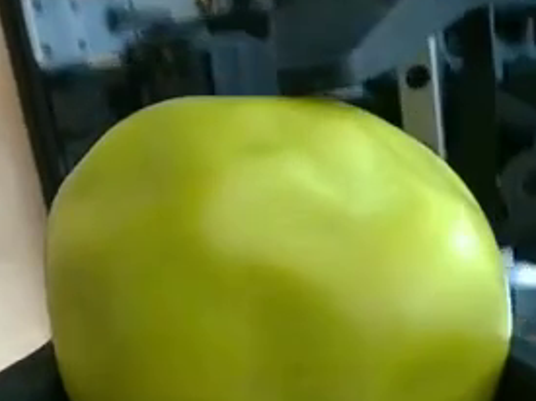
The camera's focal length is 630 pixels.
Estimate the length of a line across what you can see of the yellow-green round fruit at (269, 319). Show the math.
True size ~ 6.4 cm
Opposite edges: (51, 319), (509, 319)
Apparent size = 509 - 51 = 458 px
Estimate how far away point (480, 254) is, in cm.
8.6
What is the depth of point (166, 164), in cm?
8.1
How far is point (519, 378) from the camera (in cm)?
8.7
